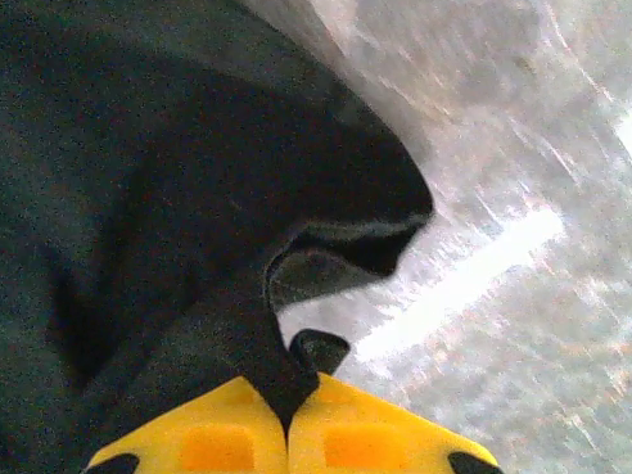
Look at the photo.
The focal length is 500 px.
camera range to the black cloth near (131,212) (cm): 17
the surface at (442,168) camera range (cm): 15
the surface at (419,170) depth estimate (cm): 15
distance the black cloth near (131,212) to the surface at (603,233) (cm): 15
